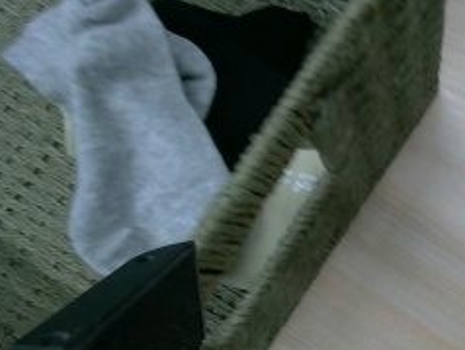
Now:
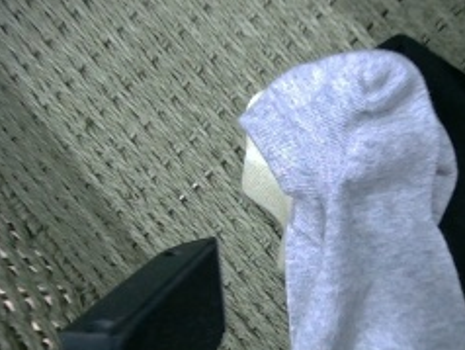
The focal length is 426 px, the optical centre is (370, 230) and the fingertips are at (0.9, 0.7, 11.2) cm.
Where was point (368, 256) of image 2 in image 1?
[124, 128]
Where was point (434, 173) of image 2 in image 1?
[175, 66]
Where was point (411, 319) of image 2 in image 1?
[171, 168]
